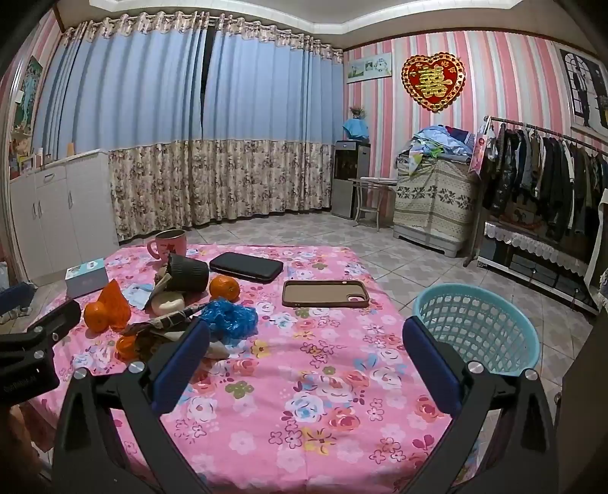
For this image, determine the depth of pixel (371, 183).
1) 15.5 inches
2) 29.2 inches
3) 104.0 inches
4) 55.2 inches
3
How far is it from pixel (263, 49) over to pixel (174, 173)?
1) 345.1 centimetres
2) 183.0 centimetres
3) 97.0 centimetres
2
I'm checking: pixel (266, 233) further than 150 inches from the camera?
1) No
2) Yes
1
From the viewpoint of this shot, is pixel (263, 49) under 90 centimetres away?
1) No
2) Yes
1
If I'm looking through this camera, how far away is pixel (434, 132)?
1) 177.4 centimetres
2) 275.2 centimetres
1
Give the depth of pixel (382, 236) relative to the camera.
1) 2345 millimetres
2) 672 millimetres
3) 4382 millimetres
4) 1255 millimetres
1
